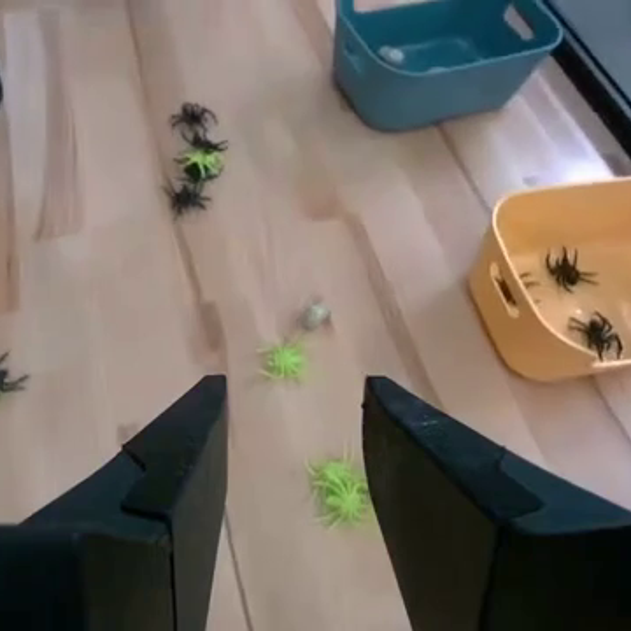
Sweeping sideways from the photo's centre, which direction gets you to the edge without ever passing the black spider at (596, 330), left or right?
left

If you kept only the pixel columns with index above width / 2, would the black spider still be visible?
yes

